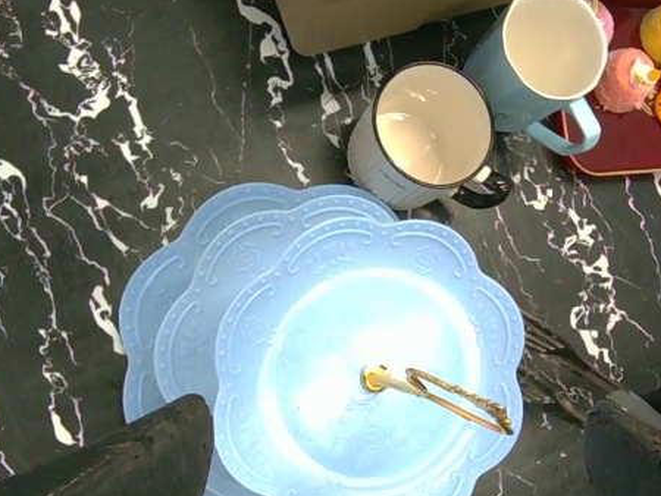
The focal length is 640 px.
Seen from in front of a backlit sign showing this photo, does the light-blue mug near (544, 53) appear to the right or left of the white mug near (429, 126)? right
Would the NumPy slice img[:, :img.shape[1] // 2] include the light-blue mug near (544, 53)? no
